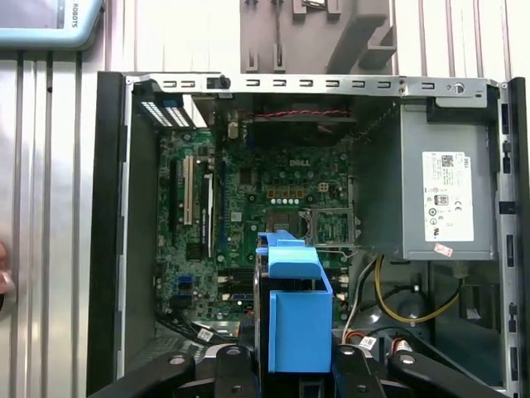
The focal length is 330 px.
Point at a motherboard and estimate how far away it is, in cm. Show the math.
Pixel: (227, 192)
Opposite edges: (158, 225), (354, 225)
Apparent size = 354 - 158 = 196 px
Actual size ≈ 24.5 cm
Depth = focal length · actual size / apparent size = 330 · 24.5 / 196 = 41.2 cm
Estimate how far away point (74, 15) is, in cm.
41.7
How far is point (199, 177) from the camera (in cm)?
41.7
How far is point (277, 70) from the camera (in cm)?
42.0
